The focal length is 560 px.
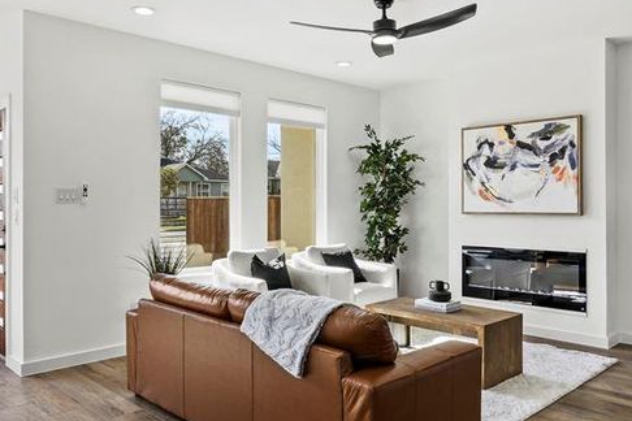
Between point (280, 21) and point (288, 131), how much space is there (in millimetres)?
2042

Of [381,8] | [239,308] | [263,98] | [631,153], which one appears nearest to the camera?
[239,308]

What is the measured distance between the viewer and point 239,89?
5799 millimetres

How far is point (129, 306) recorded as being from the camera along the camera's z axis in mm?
4975

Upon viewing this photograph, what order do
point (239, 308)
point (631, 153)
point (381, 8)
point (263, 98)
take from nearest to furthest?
point (239, 308) → point (381, 8) → point (631, 153) → point (263, 98)

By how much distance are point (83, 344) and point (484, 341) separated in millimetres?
3203

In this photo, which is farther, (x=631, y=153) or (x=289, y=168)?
(x=289, y=168)

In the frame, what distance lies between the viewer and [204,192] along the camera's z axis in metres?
5.68

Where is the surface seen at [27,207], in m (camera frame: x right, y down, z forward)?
(-2.21, -0.02, 4.39)

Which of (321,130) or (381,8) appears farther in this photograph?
(321,130)

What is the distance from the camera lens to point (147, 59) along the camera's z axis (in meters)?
5.09

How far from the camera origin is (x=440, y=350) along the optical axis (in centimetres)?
263

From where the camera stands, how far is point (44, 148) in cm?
449

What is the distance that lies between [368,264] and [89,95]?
10.3ft

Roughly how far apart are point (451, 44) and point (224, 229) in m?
2.90

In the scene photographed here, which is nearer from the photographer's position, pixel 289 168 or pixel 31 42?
pixel 31 42

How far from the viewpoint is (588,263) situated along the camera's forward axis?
16.5 ft

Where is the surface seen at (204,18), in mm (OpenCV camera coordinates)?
(-890, -1547, 4540)

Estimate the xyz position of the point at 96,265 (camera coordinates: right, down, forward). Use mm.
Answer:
(-1829, 464, 4751)

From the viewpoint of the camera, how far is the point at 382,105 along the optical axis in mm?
7273

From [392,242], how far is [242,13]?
3.32m

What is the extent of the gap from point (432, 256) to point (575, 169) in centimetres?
212

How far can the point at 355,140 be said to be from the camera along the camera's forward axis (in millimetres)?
7052
